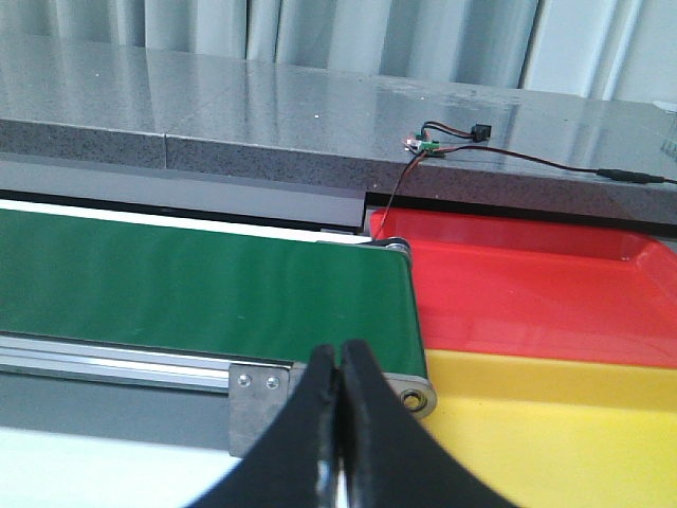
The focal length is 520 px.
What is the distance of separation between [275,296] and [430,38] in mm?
935

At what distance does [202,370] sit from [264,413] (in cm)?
4.3

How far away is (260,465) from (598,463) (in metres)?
0.333

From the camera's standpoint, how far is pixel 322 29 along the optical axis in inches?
43.86

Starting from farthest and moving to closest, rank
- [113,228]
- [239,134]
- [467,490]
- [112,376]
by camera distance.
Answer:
[239,134], [113,228], [112,376], [467,490]

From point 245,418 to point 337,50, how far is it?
97.1 centimetres

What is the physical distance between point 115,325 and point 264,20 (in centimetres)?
90.1

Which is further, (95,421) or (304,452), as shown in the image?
(95,421)

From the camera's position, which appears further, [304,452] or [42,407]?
[42,407]

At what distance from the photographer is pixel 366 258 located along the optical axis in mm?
403

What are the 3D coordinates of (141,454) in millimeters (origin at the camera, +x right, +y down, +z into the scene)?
(-114, 125, 310)

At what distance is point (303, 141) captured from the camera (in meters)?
0.591

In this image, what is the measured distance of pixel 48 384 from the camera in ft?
1.151

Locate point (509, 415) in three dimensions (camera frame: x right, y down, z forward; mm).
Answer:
(120, 120, 363)

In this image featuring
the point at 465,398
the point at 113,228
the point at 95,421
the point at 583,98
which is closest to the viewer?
the point at 95,421

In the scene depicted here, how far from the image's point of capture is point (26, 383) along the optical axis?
350 millimetres

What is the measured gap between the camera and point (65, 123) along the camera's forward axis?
556 millimetres

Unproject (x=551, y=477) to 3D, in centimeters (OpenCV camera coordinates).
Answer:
(13.1, 14.3, 31.8)

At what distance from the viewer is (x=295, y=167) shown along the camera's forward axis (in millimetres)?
563

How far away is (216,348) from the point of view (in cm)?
29.3

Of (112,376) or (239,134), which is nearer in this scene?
(112,376)

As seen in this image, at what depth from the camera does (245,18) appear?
107.1 centimetres

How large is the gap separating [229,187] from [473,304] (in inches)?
11.62
